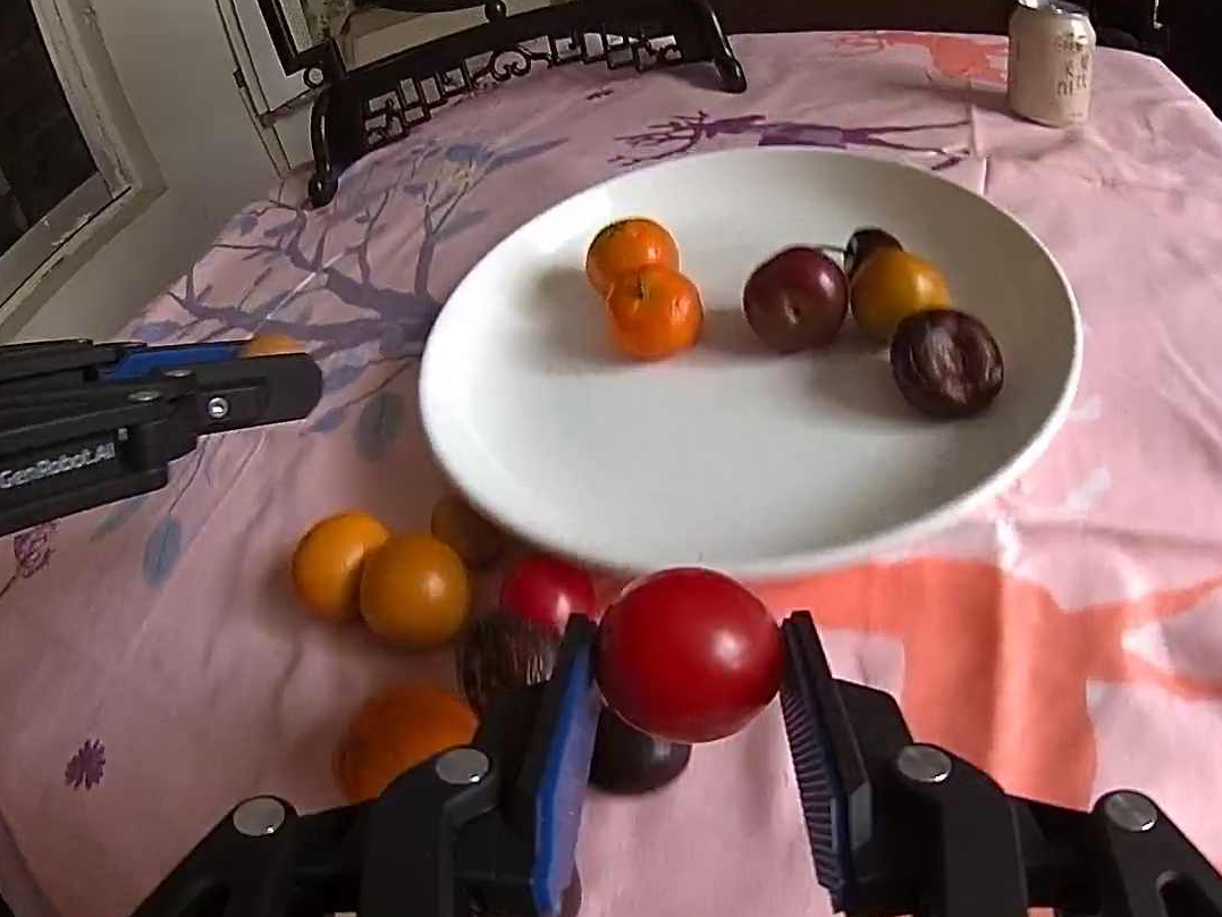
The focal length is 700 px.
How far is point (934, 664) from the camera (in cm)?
18.2
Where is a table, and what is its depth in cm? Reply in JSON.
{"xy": [1216, 421], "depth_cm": 21.2}
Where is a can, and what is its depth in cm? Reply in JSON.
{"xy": [1054, 60], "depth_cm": 37.6}
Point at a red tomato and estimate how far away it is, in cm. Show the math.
Pixel: (691, 654)
Edge pixels: (599, 650), (781, 659)
Apparent span = √((781 - 599)² + (659 - 650)²) = 182 px
Actual span ≈ 2.9 cm
Depth = focal length × actual span / apparent span = 700 × 2.9 / 182 = 11.2 cm
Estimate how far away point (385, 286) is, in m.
0.38
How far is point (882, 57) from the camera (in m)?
0.54
